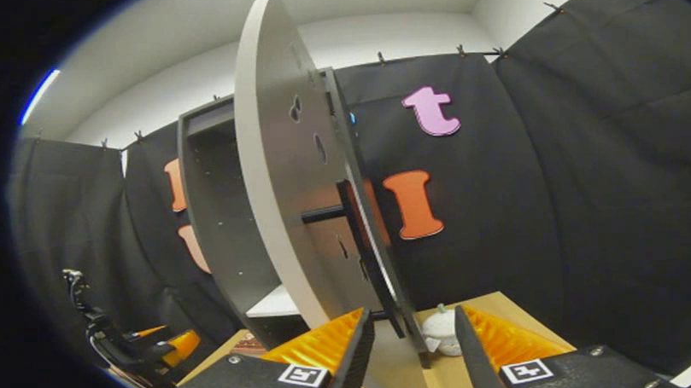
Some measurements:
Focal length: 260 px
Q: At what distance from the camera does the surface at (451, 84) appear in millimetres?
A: Approximately 932 mm
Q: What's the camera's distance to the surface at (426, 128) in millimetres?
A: Approximately 946 mm
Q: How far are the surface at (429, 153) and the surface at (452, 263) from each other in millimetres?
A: Approximately 490 mm
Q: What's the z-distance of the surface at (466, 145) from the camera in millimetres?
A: Approximately 902 mm
